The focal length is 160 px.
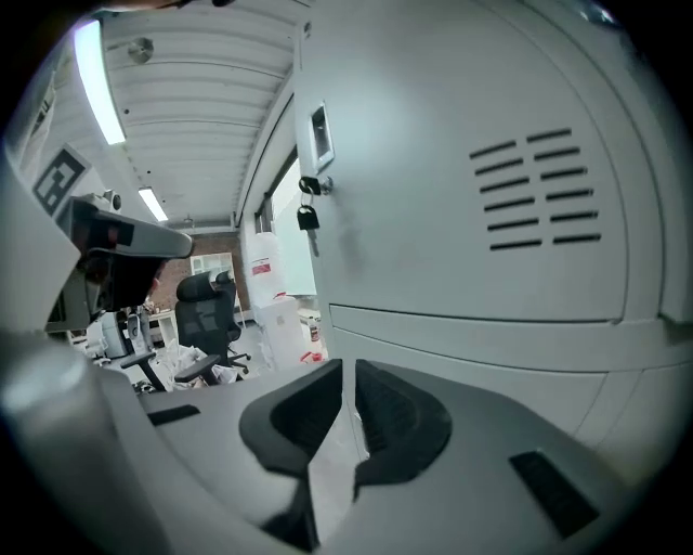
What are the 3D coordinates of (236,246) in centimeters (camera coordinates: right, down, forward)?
(-292.9, -84.7, 377.4)

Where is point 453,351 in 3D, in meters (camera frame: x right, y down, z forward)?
(0.075, 0.052, 0.100)

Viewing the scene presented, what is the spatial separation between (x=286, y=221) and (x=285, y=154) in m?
0.930

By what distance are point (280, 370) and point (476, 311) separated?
138.0 centimetres

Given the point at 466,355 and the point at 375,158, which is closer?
the point at 466,355

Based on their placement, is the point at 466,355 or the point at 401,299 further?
the point at 401,299

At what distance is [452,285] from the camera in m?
0.096

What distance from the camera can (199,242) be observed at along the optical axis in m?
3.213

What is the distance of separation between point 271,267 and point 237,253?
3.556 meters

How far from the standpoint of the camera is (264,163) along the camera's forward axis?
1.852m

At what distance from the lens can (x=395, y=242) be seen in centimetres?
12.3

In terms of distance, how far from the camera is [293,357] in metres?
1.199

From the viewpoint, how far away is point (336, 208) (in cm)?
16.8

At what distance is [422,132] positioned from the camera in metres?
0.086

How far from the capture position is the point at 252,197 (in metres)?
2.705

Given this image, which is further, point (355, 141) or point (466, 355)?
point (355, 141)

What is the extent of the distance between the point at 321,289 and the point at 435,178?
0.179 metres

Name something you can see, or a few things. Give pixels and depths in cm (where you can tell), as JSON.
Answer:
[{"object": "locker door", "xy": [486, 163]}, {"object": "key", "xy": [309, 216], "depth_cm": 15.5}]
